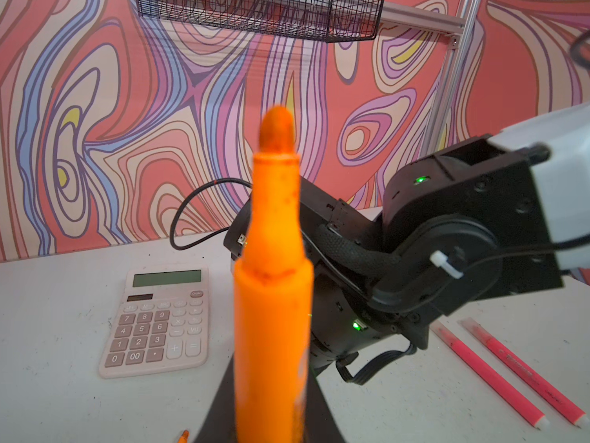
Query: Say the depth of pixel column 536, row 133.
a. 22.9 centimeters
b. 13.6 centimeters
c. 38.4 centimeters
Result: b
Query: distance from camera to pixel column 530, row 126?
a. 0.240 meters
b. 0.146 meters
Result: b
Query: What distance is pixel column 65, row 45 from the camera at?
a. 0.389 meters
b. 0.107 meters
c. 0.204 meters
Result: a
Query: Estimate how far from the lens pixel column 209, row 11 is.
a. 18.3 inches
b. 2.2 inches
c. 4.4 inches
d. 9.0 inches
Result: a
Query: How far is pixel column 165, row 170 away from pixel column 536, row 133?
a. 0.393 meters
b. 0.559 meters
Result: b
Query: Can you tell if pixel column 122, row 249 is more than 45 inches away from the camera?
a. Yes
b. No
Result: b
